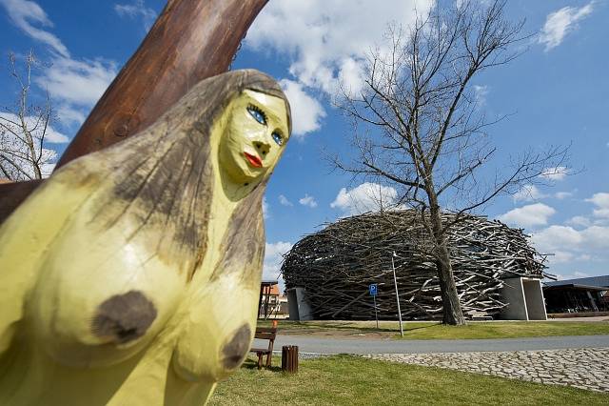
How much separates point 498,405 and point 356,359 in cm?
423

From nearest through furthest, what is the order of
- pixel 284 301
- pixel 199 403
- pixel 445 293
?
pixel 199 403
pixel 445 293
pixel 284 301

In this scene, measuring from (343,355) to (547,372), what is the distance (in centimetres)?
462

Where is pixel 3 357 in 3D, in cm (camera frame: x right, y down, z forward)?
(-76, 39, 103)

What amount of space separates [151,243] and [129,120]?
66 cm

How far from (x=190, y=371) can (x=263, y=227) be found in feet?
1.91

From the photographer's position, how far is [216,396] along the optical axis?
657 cm

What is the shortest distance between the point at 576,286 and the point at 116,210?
1346 inches

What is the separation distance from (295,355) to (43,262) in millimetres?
8070

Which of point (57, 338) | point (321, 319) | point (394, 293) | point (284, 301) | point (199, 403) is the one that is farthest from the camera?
point (284, 301)

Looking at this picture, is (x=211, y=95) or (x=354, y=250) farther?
(x=354, y=250)

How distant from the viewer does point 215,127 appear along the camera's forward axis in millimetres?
1393

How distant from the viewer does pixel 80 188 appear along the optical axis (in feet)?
3.51

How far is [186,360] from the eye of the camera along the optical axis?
1205mm

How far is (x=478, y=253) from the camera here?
23953 mm

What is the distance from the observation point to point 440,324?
18.0 meters

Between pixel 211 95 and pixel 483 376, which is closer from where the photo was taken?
pixel 211 95

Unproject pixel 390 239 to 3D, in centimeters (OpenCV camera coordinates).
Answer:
(497, 211, 2352)

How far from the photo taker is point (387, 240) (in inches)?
924

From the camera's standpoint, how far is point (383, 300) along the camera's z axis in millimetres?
23406

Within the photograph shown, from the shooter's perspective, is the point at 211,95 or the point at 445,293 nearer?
the point at 211,95

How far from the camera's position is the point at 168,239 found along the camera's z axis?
1.13 meters

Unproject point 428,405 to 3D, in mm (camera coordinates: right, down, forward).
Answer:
(1891, 3079, 6203)
